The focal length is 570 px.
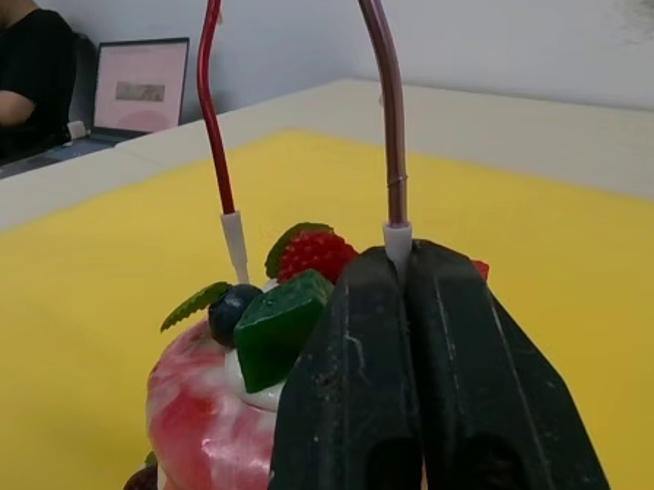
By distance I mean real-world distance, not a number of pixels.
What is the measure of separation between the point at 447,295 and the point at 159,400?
0.081 meters

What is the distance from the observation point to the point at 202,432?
4.63 inches

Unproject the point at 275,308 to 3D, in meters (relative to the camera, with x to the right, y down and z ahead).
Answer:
(-0.010, 0.012, 0.115)

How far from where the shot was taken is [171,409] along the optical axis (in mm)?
126

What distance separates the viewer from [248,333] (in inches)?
4.48

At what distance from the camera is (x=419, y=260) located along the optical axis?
0.088m

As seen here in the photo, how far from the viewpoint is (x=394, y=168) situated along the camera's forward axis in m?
0.096

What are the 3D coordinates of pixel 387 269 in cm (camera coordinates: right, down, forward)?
(0.9, 0.4, 8.5)

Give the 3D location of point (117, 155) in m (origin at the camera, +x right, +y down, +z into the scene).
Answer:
(-0.232, -0.100, 0.636)

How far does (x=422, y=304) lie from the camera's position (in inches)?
2.99

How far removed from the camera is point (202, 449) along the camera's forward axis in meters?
0.116

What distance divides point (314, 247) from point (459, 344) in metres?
0.071

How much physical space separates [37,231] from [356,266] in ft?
1.316

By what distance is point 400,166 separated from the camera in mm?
96

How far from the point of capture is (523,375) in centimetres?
6.6

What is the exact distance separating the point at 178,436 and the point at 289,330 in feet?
0.111

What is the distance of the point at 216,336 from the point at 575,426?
8.6cm
